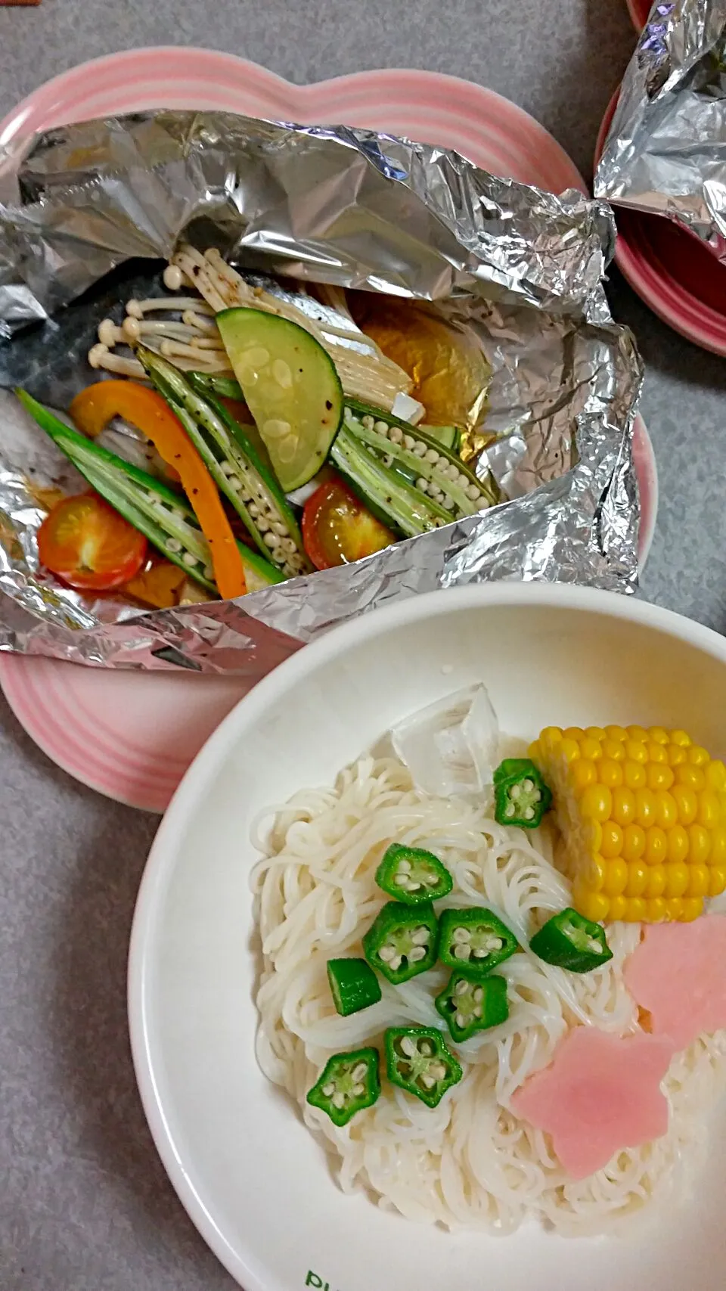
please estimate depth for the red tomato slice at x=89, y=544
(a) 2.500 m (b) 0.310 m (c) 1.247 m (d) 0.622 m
b
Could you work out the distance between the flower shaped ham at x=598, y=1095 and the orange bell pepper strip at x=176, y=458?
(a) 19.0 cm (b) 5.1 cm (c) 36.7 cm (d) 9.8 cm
a
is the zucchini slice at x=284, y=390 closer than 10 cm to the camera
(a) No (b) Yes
a
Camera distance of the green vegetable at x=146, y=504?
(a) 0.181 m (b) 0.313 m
b
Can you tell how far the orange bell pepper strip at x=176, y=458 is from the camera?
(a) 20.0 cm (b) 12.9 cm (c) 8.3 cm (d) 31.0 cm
d
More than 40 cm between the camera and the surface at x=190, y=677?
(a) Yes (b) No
b
